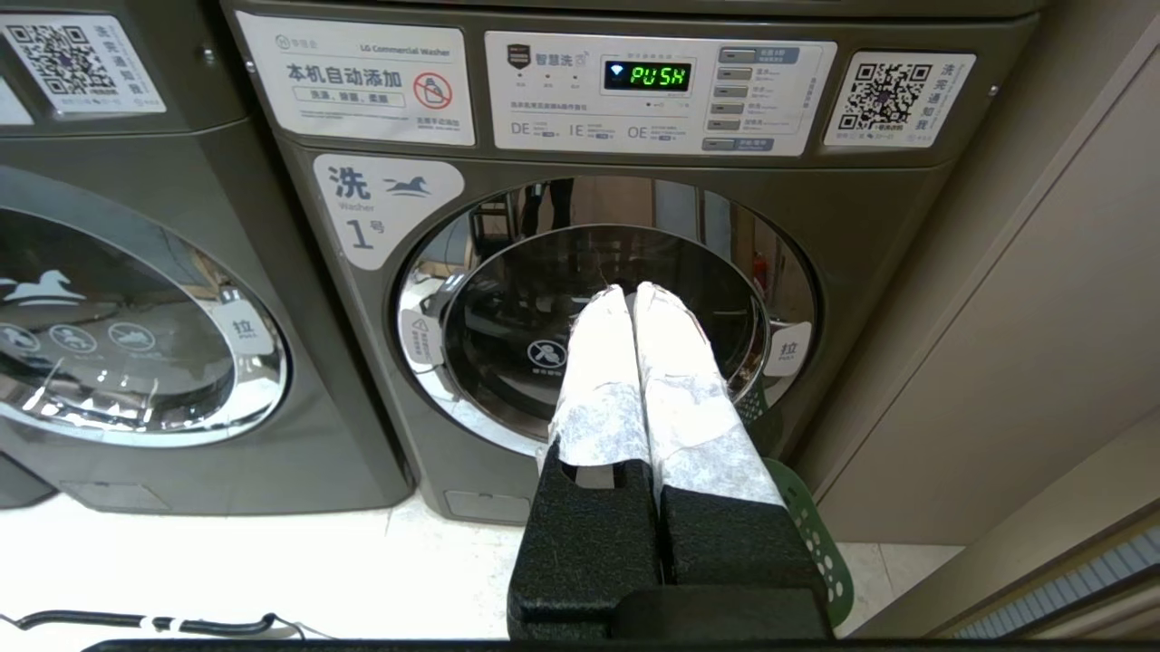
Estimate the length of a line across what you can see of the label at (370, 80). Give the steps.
Real size ~ 18.7 cm
Edges: (257, 72), (468, 88)
Size in pixels = sqrt((468 - 257)**2 + (88 - 72)**2) = 212 px
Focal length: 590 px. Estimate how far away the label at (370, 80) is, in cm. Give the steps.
Distance = focal length * real size / size in pixels = 590 * 18.7 / 212 = 52.0 cm
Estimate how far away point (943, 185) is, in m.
0.599
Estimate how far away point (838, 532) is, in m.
1.157
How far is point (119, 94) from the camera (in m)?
0.538
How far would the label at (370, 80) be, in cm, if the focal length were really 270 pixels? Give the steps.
Distance = focal length * real size / size in pixels = 270 * 18.7 / 212 = 23.8 cm
